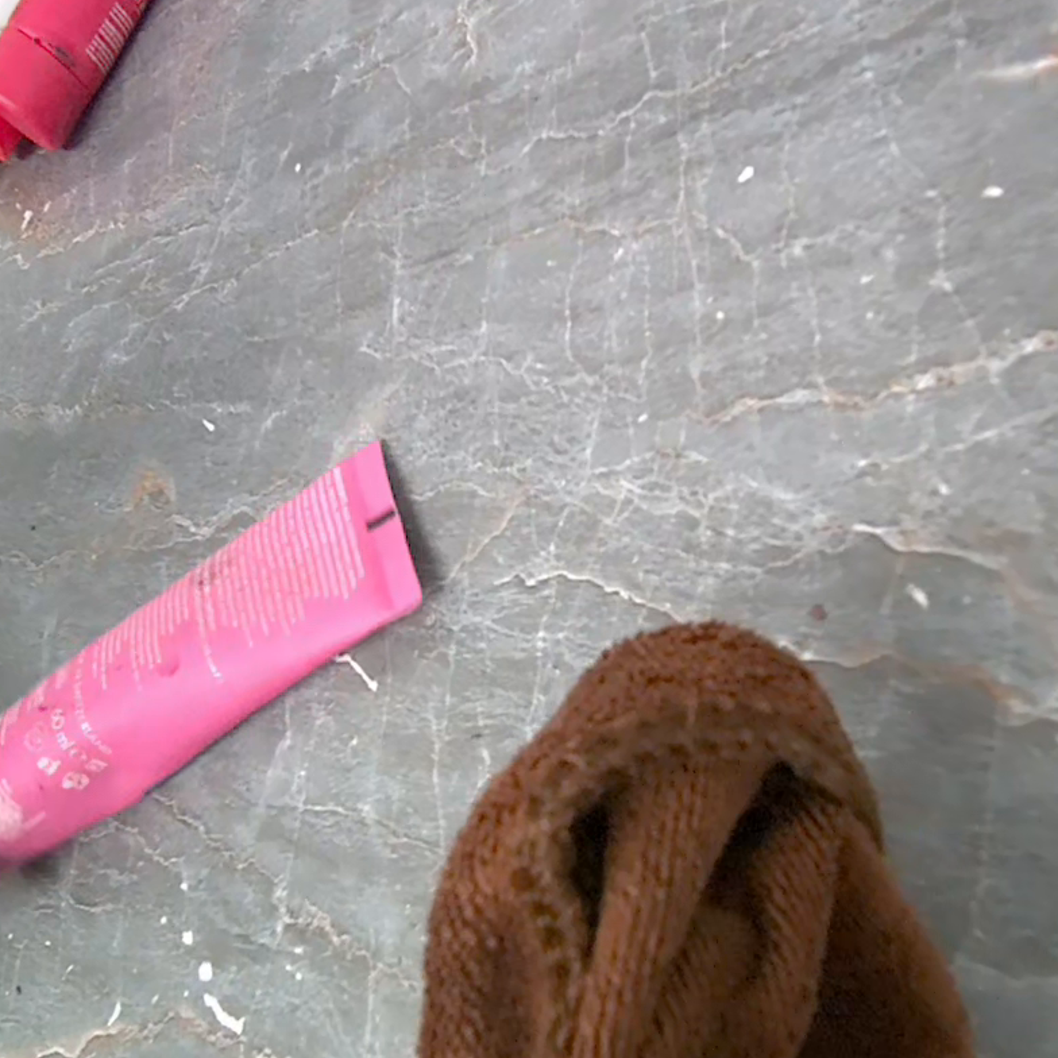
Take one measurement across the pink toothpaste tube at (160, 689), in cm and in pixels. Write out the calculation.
Physical size ≈ 3.4 cm
Endpoints: (117, 626), (202, 750)
Size in the image = √((202 - 117)² + (750 - 626)²) = 150 px
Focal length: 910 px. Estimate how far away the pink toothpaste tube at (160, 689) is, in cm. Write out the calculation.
Depth = focal length · physical size / size in the image = 910 · 3.4 / 150 = 20.6 cm
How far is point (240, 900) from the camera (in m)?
0.199
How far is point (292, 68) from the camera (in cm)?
26.4
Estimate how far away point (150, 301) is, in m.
0.273
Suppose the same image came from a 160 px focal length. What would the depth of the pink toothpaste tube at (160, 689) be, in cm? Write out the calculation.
Depth = focal length · physical size / size in the image = 160 · 3.4 / 150 = 3.6 cm
